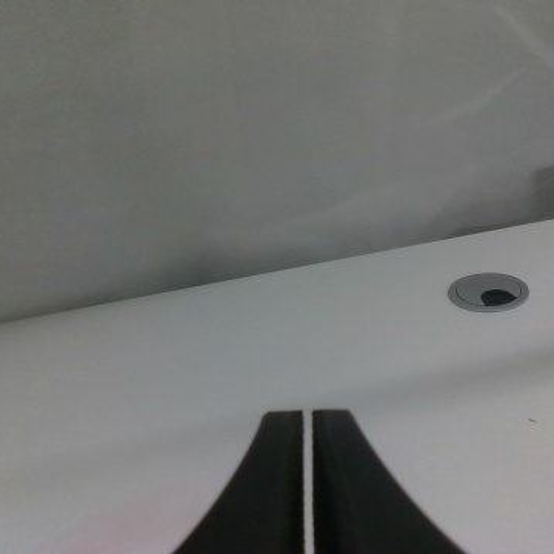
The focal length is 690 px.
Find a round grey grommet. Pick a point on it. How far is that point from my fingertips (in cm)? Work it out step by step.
Where the fingertips would meet: pixel (318, 468), depth ≈ 11.9 cm
Round grey grommet: pixel (485, 291), depth ≈ 52.2 cm
Forward = object depth − fingertip depth = 52.2 − 11.9 = 40.3 cm
Right of the fingertips ≈ 15.0 cm
Down from the fingertips ≈ -2.4 cm
Straight-line distance = √(forward² + right² + down²) = √(40.3² + 15.0² + (-2.4)²) = 43.1 cm
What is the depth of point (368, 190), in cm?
61.8
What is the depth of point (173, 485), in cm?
38.4
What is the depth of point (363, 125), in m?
0.589
